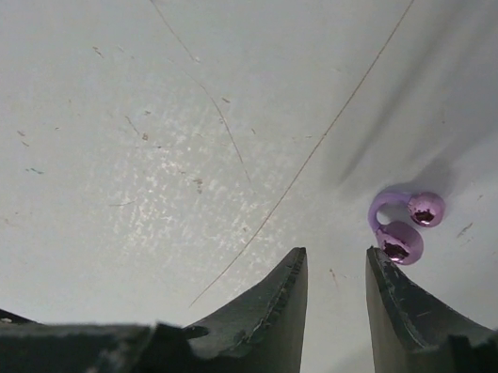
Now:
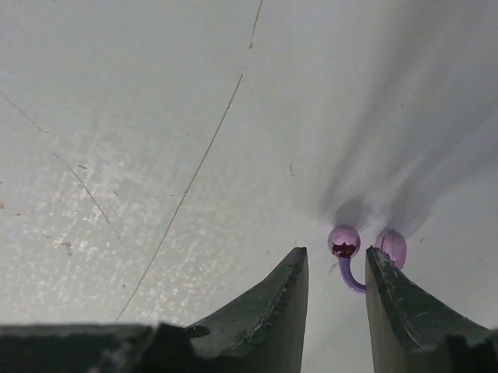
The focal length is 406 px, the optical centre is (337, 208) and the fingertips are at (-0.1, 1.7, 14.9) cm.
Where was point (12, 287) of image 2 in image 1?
[144, 220]
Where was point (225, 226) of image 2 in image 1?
[355, 177]
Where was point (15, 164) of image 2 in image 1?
[164, 95]
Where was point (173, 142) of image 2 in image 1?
[322, 77]
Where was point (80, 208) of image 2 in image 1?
[217, 144]
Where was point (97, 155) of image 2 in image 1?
[242, 88]
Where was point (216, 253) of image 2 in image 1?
[341, 204]
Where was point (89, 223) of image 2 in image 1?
[223, 161]
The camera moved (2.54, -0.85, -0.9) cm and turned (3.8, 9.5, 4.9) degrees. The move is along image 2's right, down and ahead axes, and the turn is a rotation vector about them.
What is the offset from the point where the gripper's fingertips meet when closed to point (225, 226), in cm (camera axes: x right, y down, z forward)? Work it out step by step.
In image 1: (355, 177)
Lens distortion: small
Corrected for the turn = (355, 177) rotated by (-3.8, -9.5, -4.9) degrees = (286, 205)
Parallax in x = 286 − 225 = 61 px
Pixels from centre = 286 − 337 = -51 px
Depth = (focal length × move right − pixels from centre × move ahead) ÷ parallax = (406 × 2.54 − (-51) × (-0.9)) ÷ 61 = (1031.24 − 45.9) ÷ 61 = 985.34 ÷ 61 = 16.2 cm
Right of the camera = (x − centre x) × depth ÷ focal length = (225 − 337) × 16.2 ÷ 406 = -4.5 cm
Down from the camera = (y − centre y) × depth ÷ focal length = (226 − 208) × 16.2 ÷ 406 = 0.7 cm
From the fingertips = (right, down, depth) − fingertips = (-4.5, 0.7, 16.2) − (-0.1, 1.7, 14.9) = (-4.4, -1.0, 1.3) cm
Would the fingertips close on that exact spot? maybe
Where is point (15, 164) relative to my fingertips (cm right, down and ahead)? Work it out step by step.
In image 1: (164, 95)
Lens distortion: small
Corrected for the turn = (164, 95) rotated by (-3.8, -9.5, -4.9) degrees = (72, 134)
Parallax in x = 72 − 15 = 57 px
Pixels from centre = 72 − 337 = -265 px
Depth = (focal length × move right − pixels from centre × move ahead) ÷ parallax = (406 × 2.54 − (-265) × (-0.9)) ÷ 57 = (1031.24 − 238.5) ÷ 57 = 792.74 ÷ 57 = 13.9 cm
Right of the camera ≈ -11.2 cm
Down from the camera ≈ -1.5 cm
From the fingertips = (right, down, depth) − fingertips = (-11.2, -1.5, 13.9) − (-0.1, 1.7, 14.9) = (-11.1, -3.2, -1.0) cm
Would the fingertips close on that exact spot? no
